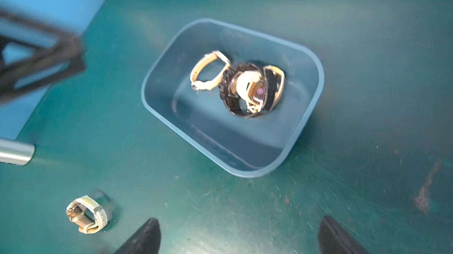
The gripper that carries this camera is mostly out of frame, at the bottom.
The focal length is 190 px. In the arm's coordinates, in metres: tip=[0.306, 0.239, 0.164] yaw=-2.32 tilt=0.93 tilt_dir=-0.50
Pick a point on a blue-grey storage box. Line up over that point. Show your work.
Blue-grey storage box: at (248, 145)
Where the gripper would land: (276, 226)
Gap right in the picture ≈ -0.032 m
Gap up in the picture ≈ 0.099 m
Picture right, in the arm's axes = (cos(yaw), sin(yaw)) = (cos(-2.32), sin(-2.32)) = (-0.681, -0.732)
Picture up, in the arm's axes = (-sin(yaw), cos(yaw)) = (0.732, -0.681)
Move = gap right × picture right + gap up × picture up = -0.032 × (-0.681, -0.732) + 0.099 × (0.732, -0.681) = (0.094, -0.044) m
New position = tip + move = (0.306, 0.239) + (0.094, -0.044) = (0.400, 0.195) m
Distance to move = √(0.094² + (-0.044)²) = 0.104 m
Lined up before the move (within 0.02 m)? 0.104 ≥ 0.02, so no
